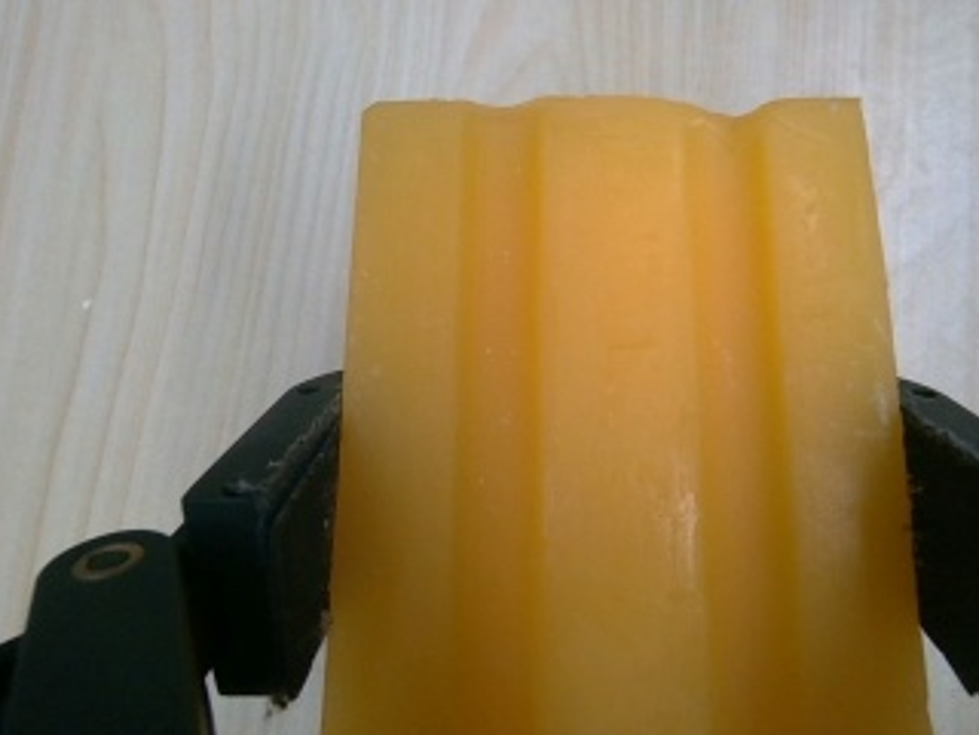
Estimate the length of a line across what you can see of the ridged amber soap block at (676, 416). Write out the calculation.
True span ≈ 6.6 cm
Edge pixels: (344, 416), (897, 416)
Span in the image = 897 - 344 = 553 px
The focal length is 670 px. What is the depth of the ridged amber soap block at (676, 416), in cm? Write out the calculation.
Distance from the camera = focal length · true span / span in the image = 670 · 6.6 / 553 = 8.0 cm
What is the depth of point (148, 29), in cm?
21.7
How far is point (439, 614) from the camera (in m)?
0.076
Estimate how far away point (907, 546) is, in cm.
7.6
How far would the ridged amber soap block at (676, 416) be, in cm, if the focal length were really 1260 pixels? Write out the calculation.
Distance from the camera = focal length · true span / span in the image = 1260 · 6.6 / 553 = 15.0 cm
